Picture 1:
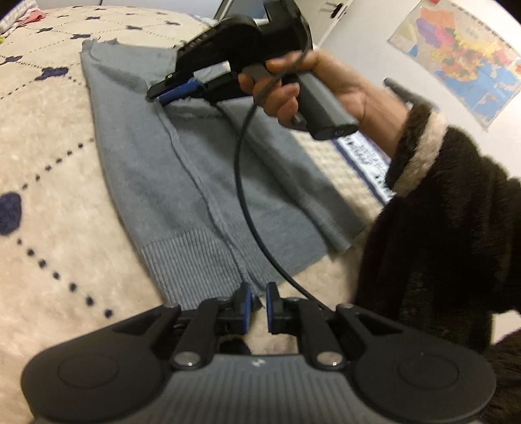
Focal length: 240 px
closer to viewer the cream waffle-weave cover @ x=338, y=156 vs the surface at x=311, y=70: surface at x=311, y=70
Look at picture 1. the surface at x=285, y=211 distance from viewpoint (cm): 24
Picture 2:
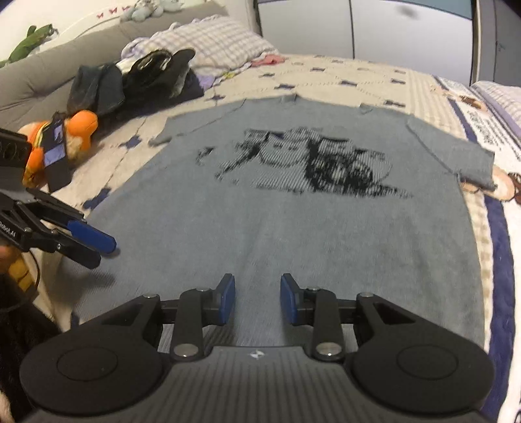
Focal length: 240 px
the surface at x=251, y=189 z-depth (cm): 27
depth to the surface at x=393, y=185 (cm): 24
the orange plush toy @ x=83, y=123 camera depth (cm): 40
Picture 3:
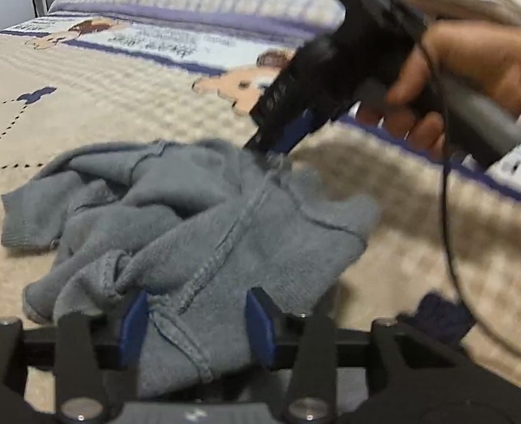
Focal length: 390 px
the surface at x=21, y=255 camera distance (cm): 24
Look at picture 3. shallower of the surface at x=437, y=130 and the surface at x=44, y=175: surface at x=437, y=130
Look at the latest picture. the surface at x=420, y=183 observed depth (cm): 33
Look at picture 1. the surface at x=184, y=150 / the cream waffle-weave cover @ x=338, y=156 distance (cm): 29
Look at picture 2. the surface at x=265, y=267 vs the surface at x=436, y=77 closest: surface at x=265, y=267
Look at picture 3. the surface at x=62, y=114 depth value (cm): 42
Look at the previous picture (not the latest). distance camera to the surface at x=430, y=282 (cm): 15
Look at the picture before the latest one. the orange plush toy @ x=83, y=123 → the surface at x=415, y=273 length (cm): 62
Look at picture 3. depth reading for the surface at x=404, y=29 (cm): 20
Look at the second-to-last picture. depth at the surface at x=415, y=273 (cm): 16
